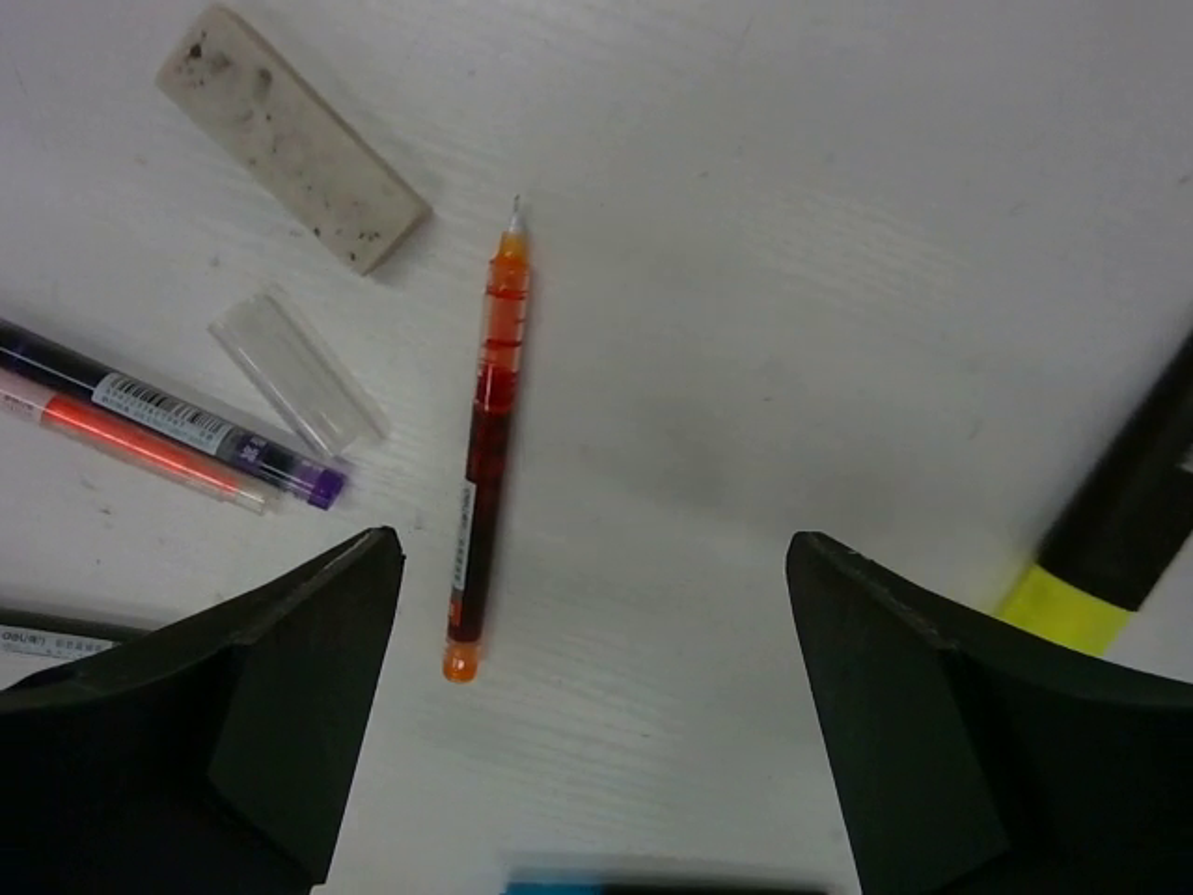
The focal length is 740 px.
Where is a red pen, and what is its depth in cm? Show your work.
Location: (481, 504)
Endpoints: (464, 681), (519, 199)
Size in the image = √((519 − 464)² + (681 − 199)²) = 485 px
Actual size ≈ 12.3 cm
Distance = focal length × actual size / size in the image = 740 × 12.3 / 485 = 18.8 cm
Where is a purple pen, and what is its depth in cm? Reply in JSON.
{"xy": [168, 420], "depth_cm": 17.1}
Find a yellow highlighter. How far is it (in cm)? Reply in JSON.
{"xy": [1119, 523], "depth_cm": 17.1}
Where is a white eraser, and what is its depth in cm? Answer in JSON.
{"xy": [291, 133], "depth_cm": 14.5}
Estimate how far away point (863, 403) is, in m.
0.175
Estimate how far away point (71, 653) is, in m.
0.189
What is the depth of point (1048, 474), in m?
0.180
